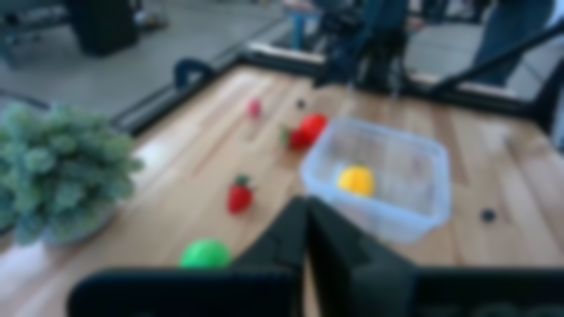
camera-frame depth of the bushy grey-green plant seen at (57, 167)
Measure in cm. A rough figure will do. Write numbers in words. twenty-five centimetres
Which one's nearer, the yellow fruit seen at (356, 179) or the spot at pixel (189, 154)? the yellow fruit seen at (356, 179)
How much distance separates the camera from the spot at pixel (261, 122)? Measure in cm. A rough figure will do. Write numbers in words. fifty-five centimetres
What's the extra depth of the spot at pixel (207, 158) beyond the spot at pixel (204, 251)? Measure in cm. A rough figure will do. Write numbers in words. eighteen centimetres
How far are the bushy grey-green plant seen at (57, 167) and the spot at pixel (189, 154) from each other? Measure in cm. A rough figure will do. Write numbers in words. twenty-one centimetres
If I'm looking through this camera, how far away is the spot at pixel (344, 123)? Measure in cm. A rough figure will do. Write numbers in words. forty-five centimetres
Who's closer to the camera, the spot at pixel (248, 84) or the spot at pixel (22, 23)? the spot at pixel (248, 84)
